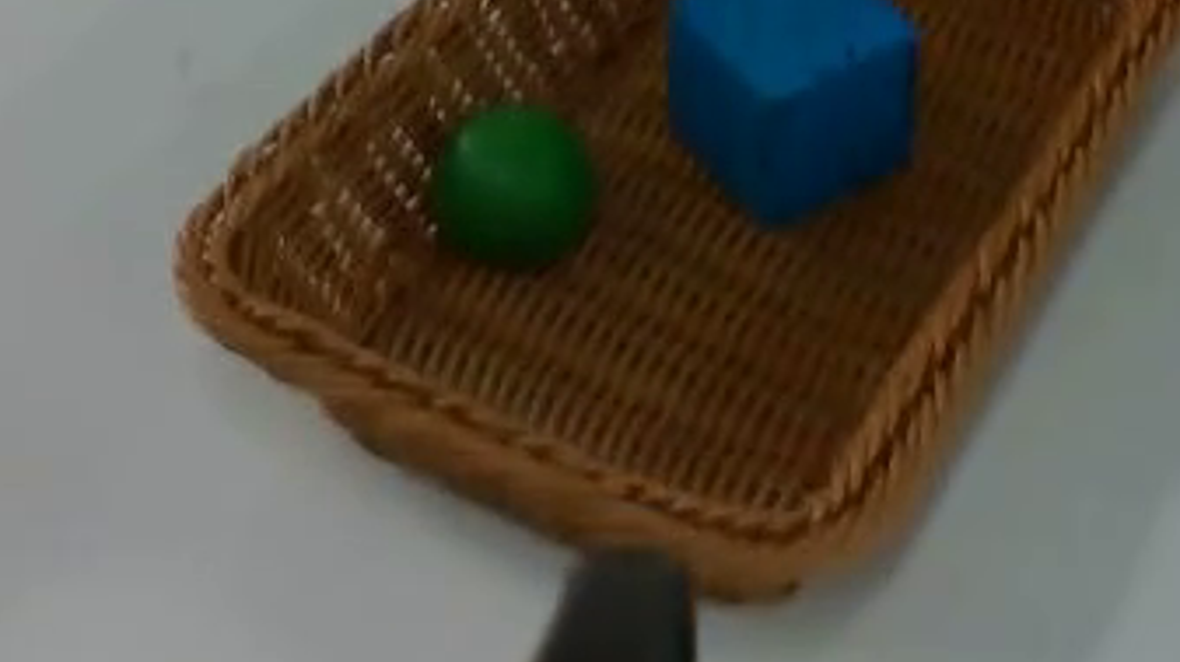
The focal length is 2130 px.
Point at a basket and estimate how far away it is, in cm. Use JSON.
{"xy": [719, 394], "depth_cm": 55.3}
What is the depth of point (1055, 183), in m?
0.540
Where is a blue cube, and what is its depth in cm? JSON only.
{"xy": [789, 54], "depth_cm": 56.5}
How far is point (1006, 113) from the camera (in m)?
0.626
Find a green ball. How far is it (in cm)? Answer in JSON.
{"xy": [516, 183], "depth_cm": 56.5}
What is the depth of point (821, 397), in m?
0.554
